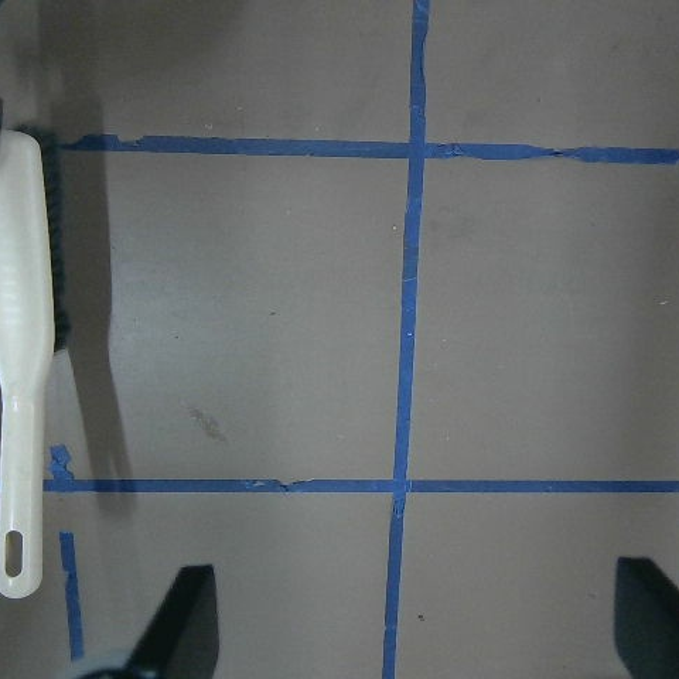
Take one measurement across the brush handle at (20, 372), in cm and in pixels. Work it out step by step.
Real size ≈ 26.6 cm
Opposite edges: (6, 131), (33, 590)
Size in the image = √((33 - 6)² + (590 - 131)²) = 460 px
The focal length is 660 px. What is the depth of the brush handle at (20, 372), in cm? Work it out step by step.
Depth = focal length × real size / size in the image = 660 × 26.6 / 460 = 38.2 cm
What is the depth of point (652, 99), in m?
0.423
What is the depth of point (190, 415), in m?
0.466
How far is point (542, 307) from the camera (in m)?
0.457
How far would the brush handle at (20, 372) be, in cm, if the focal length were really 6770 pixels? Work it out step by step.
Depth = focal length × real size / size in the image = 6770 × 26.6 / 460 = 391.5 cm
